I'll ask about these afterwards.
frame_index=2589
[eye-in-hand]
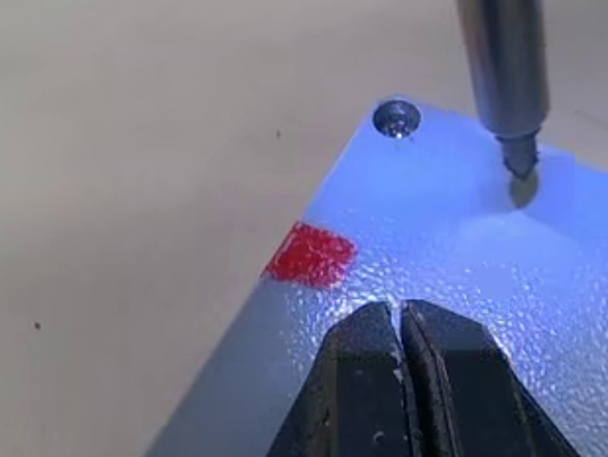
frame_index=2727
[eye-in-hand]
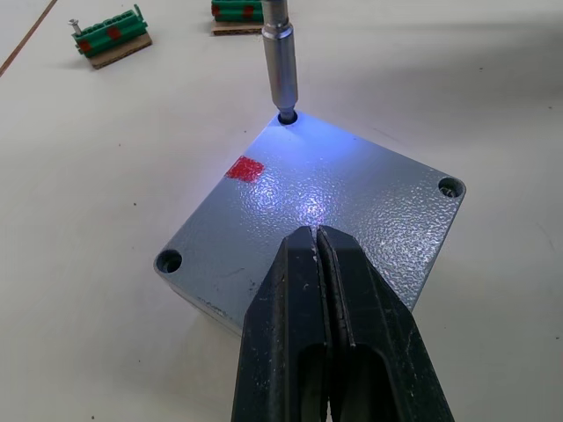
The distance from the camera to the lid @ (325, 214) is 111 mm.
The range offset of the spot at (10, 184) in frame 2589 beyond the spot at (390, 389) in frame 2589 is 103 mm.
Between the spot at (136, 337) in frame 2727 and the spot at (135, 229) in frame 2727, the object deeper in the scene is the spot at (135, 229) in frame 2727.
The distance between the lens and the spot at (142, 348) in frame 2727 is 127 mm.
